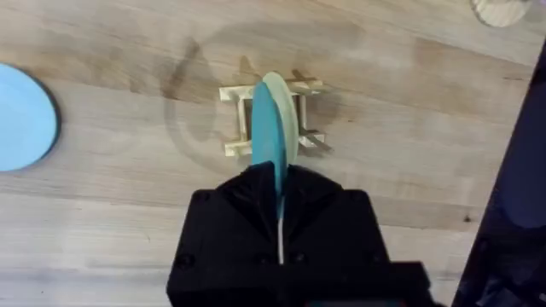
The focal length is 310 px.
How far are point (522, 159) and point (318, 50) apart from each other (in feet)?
3.286

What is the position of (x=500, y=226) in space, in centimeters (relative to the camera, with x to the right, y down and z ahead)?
(127.3, 44.3, 177.7)

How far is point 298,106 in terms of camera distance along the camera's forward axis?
392 millimetres

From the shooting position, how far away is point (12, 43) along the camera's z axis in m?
0.316

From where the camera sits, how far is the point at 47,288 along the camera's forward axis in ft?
1.255

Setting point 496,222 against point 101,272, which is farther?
point 496,222

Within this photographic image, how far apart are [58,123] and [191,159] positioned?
0.481ft

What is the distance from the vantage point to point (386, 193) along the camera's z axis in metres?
0.460

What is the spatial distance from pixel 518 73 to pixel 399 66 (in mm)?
200

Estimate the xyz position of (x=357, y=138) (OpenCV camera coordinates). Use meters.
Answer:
(0.111, -0.014, 0.429)

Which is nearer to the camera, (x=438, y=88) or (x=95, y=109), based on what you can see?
(x=95, y=109)

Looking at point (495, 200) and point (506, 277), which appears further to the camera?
point (506, 277)

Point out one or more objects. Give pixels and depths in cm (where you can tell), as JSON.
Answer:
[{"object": "cream-yellow plate", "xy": [290, 107], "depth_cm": 28.1}, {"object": "small light-wood dowel dish rack", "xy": [242, 120], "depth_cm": 37.7}, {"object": "bright teal-blue round plastic plate", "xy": [269, 136]}]

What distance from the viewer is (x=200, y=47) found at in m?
0.357

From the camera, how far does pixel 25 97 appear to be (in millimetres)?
323

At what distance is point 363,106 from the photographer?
1.374 ft

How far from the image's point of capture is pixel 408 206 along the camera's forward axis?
47.5 centimetres

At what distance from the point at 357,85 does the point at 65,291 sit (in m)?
0.453
